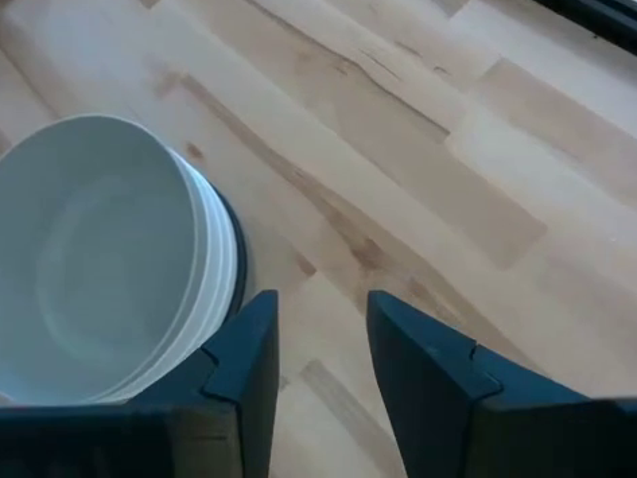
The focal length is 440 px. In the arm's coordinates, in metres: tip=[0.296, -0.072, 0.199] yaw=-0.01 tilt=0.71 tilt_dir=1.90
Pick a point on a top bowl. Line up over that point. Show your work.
Top bowl: at (73, 274)
Spot straight below the gripper: (390, 348)
Gap right in the image ≈ -0.204 m
Gap up in the image ≈ 0.046 m
Image right, in the arm's axes = (cos(yaw), sin(yaw)) = (cos(-0.01), sin(-0.01)) = (1.000, -0.010)
Image up, in the arm's axes = (-sin(yaw), cos(yaw)) = (0.010, 1.000)
Move = gap right * image right + gap up * image up = -0.204 * (1.000, -0.010) + 0.046 * (0.010, 1.000) = (-0.204, 0.048) m
Goal = tip + move = (0.296, -0.072) + (-0.204, 0.048) = (0.092, -0.024) m
Distance to move = sqrt((-0.204)^2 + 0.048^2) = 0.210 m
Already lined up (within 0.02 m)? 0.210 >= 0.02, so no
